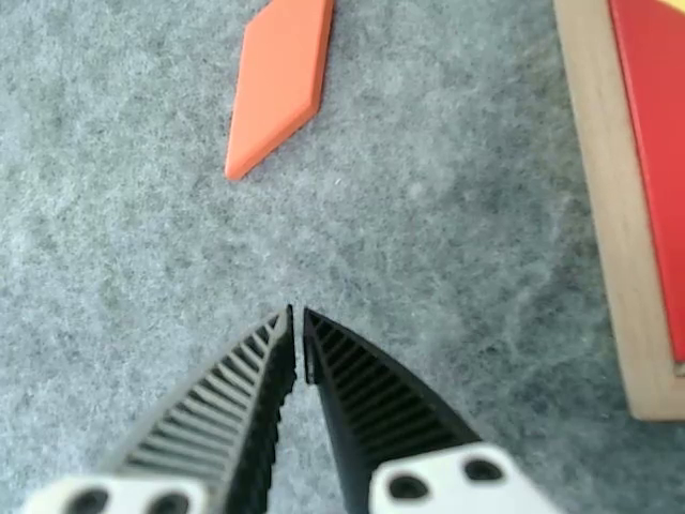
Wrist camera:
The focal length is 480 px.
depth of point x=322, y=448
~5.8 inches
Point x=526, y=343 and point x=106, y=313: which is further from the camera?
point x=106, y=313
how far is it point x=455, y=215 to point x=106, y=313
~4.9 inches
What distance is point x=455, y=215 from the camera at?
~5.6 inches
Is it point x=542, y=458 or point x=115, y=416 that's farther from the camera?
point x=115, y=416
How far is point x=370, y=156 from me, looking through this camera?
~5.9 inches
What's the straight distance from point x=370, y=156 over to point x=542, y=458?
~3.9 inches
